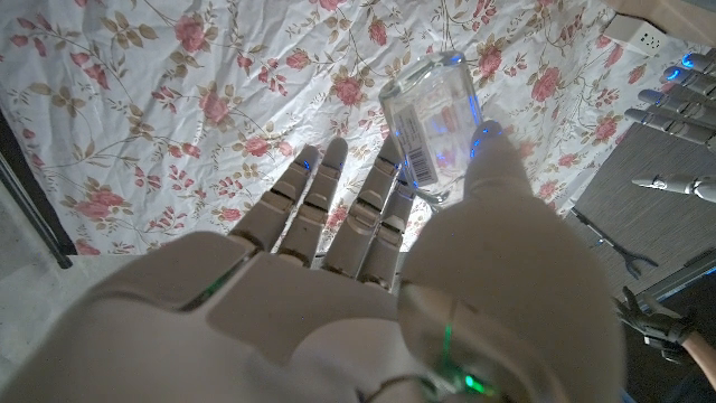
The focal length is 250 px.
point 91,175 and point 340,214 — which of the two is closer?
point 91,175

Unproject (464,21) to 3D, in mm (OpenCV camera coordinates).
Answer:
(213, -362, 521)

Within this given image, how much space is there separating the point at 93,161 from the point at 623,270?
2504 mm

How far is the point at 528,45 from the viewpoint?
0.582 meters

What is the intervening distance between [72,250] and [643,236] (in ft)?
8.408

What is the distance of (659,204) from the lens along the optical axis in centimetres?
142.8

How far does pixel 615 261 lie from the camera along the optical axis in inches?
63.64

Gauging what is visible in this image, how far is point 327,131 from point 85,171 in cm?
51.9

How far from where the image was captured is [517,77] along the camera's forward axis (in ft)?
2.040

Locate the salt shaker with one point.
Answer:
[431,127]

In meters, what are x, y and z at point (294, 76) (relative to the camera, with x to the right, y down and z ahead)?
(-0.138, -0.252, 0.511)

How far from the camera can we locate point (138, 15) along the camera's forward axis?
1.314 ft

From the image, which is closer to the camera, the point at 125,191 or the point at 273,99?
the point at 273,99

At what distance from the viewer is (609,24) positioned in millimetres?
640

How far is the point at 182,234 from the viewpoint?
0.699 m

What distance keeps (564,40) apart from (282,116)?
70.3 cm

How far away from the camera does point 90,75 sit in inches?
17.10

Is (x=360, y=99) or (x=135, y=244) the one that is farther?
(x=135, y=244)
